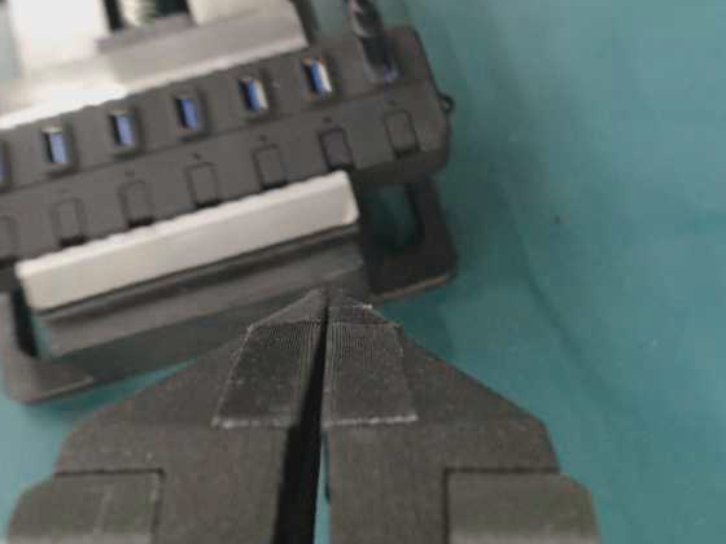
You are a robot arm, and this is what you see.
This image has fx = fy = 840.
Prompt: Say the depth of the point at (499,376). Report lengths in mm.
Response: About 289 millimetres.

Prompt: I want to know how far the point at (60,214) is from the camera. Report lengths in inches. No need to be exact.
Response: About 10 inches.

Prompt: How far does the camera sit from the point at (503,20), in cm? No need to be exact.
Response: About 33 centimetres.

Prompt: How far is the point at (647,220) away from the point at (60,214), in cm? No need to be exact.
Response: About 20 centimetres.

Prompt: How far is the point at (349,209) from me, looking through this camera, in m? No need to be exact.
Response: About 0.25 metres.

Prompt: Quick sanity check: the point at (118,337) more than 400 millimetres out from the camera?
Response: No.

